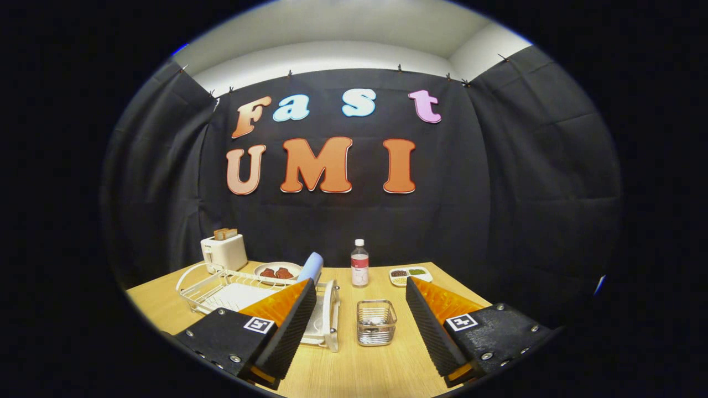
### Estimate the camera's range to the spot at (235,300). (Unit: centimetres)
About 36.0 cm from the camera.

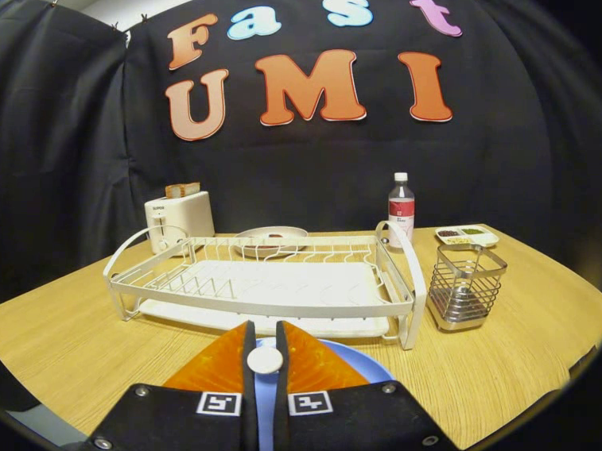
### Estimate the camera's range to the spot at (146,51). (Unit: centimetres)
About 77.7 cm from the camera.

